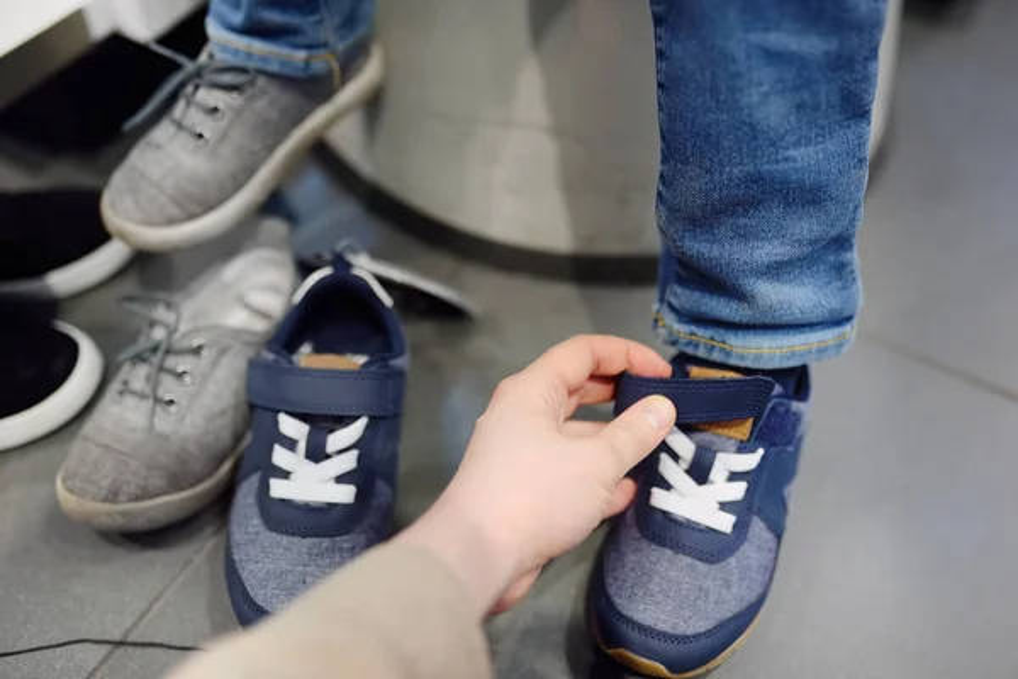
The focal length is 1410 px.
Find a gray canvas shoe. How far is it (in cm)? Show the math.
Location: (178, 398)
Endpoints: (100, 527), (284, 224)
Size in the image = √((284 − 100)² + (527 − 224)²) = 354 px
True size ≈ 17.6 cm
Depth = focal length × true size ÷ size in the image = 1410 × 17.6 ÷ 354 = 70.1 cm
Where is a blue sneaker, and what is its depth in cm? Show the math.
Location: (318, 442)
Endpoints: (260, 618), (358, 269)
Size in the image = √((358 − 260)² + (618 − 269)²) = 362 px
True size ≈ 17.1 cm
Depth = focal length × true size ÷ size in the image = 1410 × 17.1 ÷ 362 = 66.6 cm
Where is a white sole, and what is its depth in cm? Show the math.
Location: (260, 177)
Endpoints: (138, 248), (382, 75)
Size in the image = √((382 − 138)² + (248 − 75)²) = 299 px
True size ≈ 15.8 cm
Depth = focal length × true size ÷ size in the image = 1410 × 15.8 ÷ 299 = 74.5 cm
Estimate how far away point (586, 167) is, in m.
0.779
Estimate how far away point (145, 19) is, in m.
0.737
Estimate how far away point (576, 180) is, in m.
0.788
